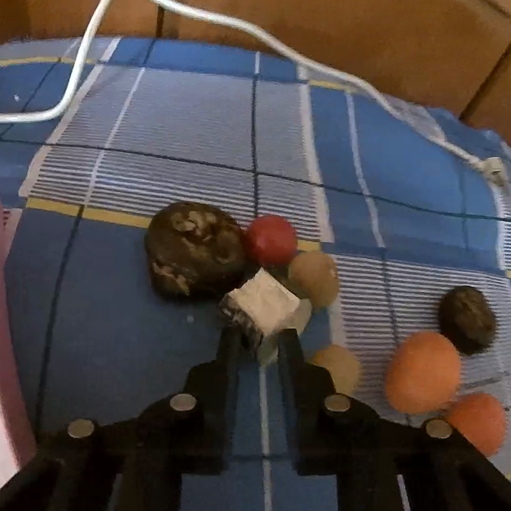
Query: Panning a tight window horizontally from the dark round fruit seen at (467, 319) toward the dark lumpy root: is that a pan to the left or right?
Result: left
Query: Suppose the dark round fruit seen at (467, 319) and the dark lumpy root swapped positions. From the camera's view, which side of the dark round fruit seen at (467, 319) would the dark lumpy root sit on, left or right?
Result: right
